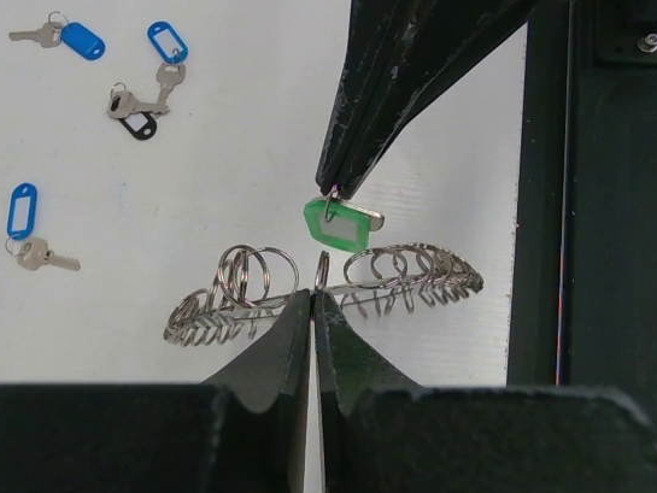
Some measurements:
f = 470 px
**Question:** Pick the nearer of the green-tagged key and the blue tag at (75, 35). Return JSON.
**Answer:** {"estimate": "green-tagged key"}

**Question:** Could you tell me the width of the green-tagged key in centimeters? Return JSON.
**Answer:** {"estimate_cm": 2.1}

**Question:** Measure the green-tagged key at (340, 224) to the blue tag at (75, 35), straight line. Report lengths in centimeters. Return JSON.
**Answer:** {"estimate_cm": 38.9}

